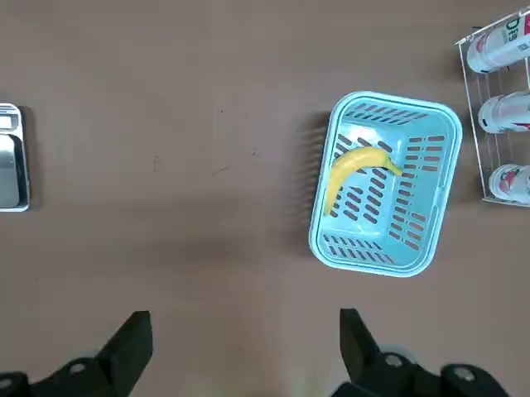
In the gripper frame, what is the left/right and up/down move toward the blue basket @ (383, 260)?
right: 0.207 m; down: 0.095 m
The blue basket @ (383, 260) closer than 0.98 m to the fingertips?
yes
